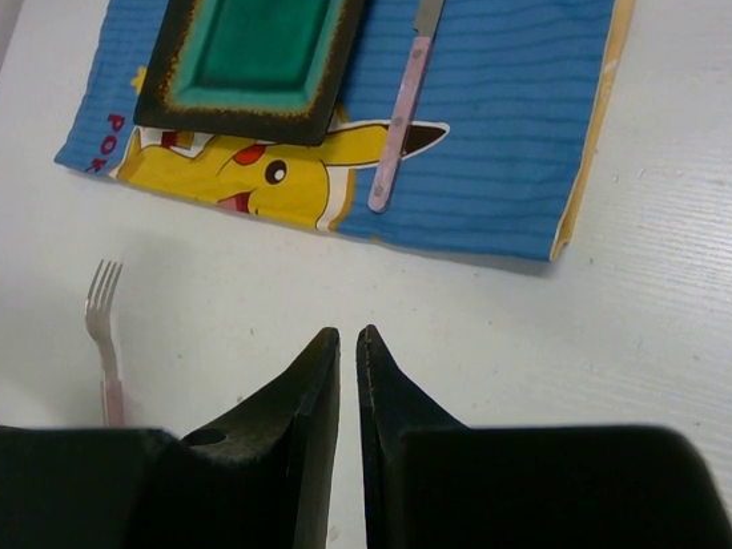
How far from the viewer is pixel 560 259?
270mm

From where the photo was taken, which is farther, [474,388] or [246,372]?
[246,372]

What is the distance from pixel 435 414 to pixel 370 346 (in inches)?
1.53

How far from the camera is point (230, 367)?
0.370m

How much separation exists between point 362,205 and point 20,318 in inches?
15.70

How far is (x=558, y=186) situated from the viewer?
267 millimetres

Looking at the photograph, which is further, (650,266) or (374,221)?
(374,221)

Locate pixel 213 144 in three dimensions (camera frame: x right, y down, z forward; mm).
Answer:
(-121, -103, 415)

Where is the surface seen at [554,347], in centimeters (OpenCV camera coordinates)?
(9.5, 3.7, 26.4)

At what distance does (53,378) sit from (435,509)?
1.749ft

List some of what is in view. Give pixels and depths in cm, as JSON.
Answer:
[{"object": "placemat", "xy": [511, 145], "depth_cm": 28.7}]

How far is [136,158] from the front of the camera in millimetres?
462

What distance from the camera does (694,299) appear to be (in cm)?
23.7

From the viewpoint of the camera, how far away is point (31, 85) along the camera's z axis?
1.962 ft

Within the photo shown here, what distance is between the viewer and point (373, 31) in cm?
35.2

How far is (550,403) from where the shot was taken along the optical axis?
26.1 cm

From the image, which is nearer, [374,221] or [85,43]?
[374,221]

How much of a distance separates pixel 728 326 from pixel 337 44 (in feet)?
0.918
